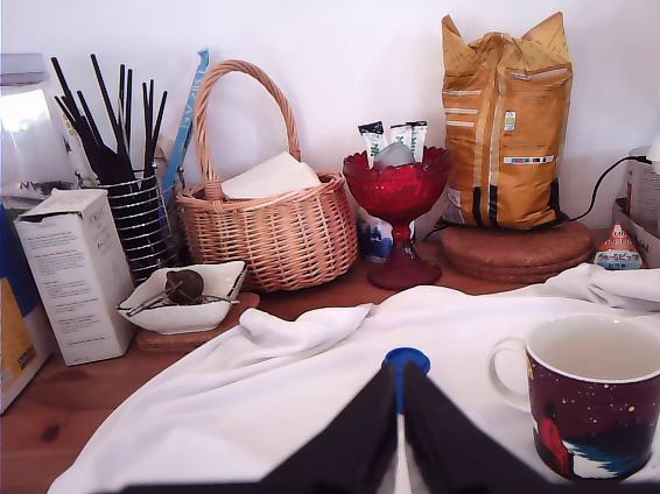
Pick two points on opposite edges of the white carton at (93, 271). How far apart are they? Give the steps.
Real span ≈ 9.1 cm
Edge pixels: (37, 288), (127, 262)
Span in the image = sqrt((127 - 37)^2 + (288 - 262)^2) = 94 px
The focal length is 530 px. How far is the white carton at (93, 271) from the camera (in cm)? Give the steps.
Depth = focal length * real span / span in the image = 530 * 9.1 / 94 = 51.3 cm
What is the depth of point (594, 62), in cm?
70.5
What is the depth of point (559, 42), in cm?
61.2
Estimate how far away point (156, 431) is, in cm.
40.9
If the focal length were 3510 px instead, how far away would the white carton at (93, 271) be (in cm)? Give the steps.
Depth = focal length * real span / span in the image = 3510 * 9.1 / 94 = 339.8 cm
